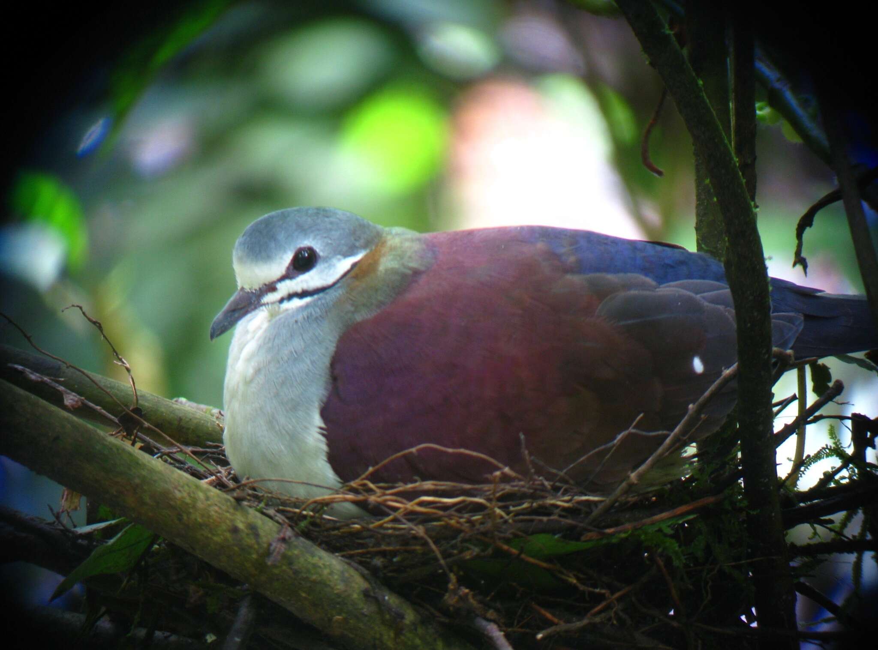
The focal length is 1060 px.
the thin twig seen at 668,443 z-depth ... 268 mm
